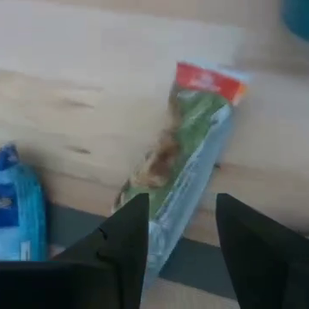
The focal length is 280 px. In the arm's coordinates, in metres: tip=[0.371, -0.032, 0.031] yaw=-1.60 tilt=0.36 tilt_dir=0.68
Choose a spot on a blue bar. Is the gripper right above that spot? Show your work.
Blue bar: at (10, 210)
Where the gripper would land: (192, 189)
Gap right in the image ≈ -0.100 m
Gap up in the image ≈ -0.016 m
Image right, in the arm's axes = (cos(yaw), sin(yaw)) = (cos(-1.60), sin(-1.60)) = (-0.029, -1.000)
Image up, in the arm's axes = (-sin(yaw), cos(yaw)) = (1.000, -0.029)
Move = gap right × image right + gap up × image up = -0.100 × (-0.029, -1.000) + (-0.016) × (1.000, -0.029) = (-0.013, 0.100) m
New position = tip + move = (0.371, -0.032) + (-0.013, 0.100) = (0.358, 0.068) m
Length of the move = √((-0.013)² + 0.100²) = 0.101 m
Lined up (within 0.02 m)? 0.101 ≥ 0.02, so no
